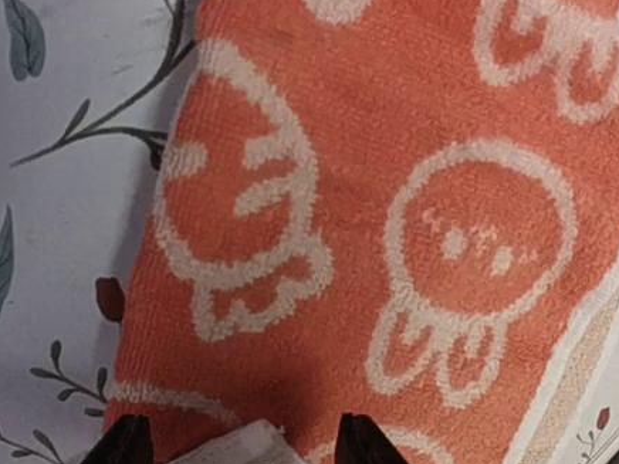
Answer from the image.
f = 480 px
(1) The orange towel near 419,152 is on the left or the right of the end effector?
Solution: right
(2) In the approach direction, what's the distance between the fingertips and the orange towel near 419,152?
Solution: 3 cm
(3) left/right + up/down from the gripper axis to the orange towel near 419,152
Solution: right: 4 cm / up: 5 cm
